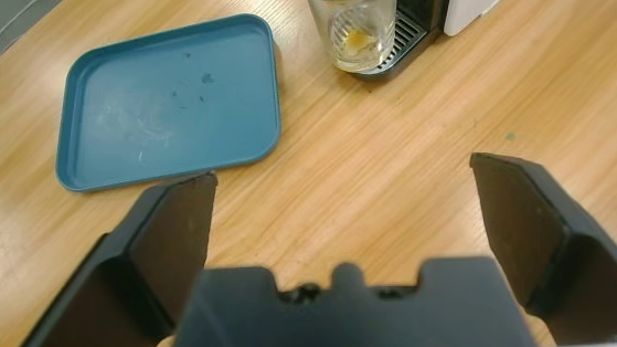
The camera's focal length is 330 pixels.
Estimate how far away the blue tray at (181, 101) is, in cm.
36.5
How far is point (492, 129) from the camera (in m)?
0.293
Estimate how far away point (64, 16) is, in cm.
40.6
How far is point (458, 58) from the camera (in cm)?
31.6
